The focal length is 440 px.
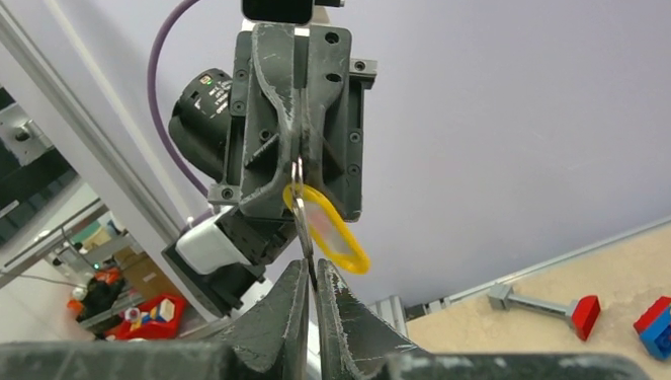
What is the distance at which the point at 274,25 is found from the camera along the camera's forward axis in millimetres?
236

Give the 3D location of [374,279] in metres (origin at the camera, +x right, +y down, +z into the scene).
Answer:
(0.078, 0.177, 0.870)

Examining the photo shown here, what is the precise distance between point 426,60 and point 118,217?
0.591 m

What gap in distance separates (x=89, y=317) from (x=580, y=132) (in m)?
1.580

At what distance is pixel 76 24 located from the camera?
67.9 cm

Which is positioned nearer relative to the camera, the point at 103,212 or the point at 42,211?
the point at 103,212

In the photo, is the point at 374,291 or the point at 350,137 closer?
the point at 350,137

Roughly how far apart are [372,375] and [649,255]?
84.4 centimetres

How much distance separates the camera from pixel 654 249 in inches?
28.14

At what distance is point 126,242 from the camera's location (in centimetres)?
109.0

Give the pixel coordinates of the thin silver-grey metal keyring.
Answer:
(297, 172)

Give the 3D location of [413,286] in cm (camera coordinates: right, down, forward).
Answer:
(15.4, 19.2, 87.4)

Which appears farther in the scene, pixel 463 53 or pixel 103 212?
pixel 103 212

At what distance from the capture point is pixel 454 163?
2.484 feet

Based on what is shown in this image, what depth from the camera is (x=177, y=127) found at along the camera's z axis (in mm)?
320

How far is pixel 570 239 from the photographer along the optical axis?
814 millimetres

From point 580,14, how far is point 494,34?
0.119 m

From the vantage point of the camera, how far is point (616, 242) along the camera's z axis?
765mm
